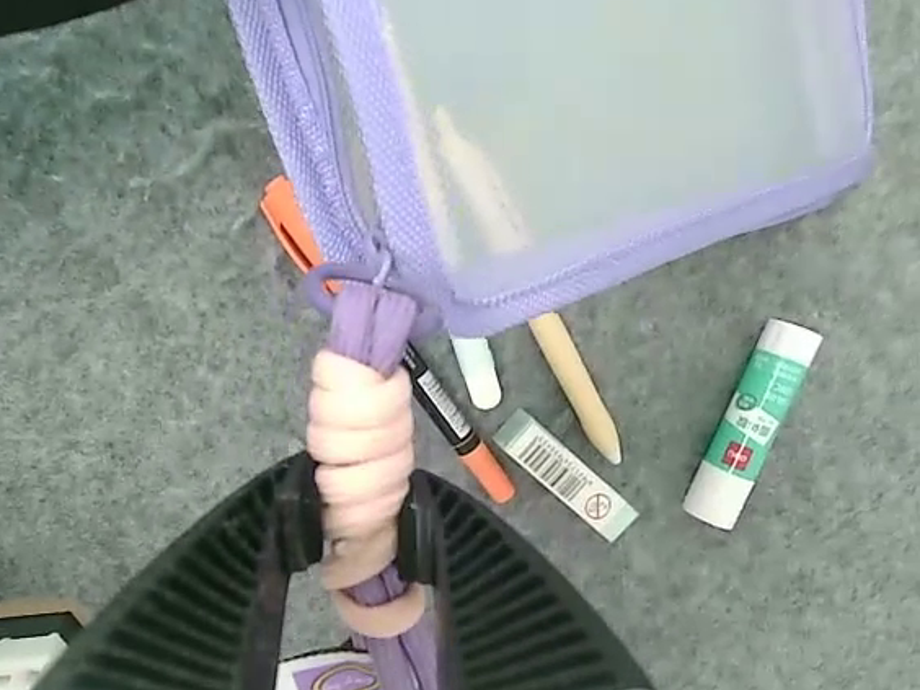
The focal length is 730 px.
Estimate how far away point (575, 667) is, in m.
0.086
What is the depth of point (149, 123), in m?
0.235
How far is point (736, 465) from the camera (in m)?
0.280
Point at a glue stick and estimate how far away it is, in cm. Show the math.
Position in the image: (752, 423)
Opposite edges: (704, 523), (797, 325)
Span in the image = √((797 − 704)² + (523 − 325)²) = 219 px
Actual span ≈ 8.2 cm
Depth = focal length × actual span ÷ span in the image = 730 × 8.2 ÷ 219 = 27.3 cm
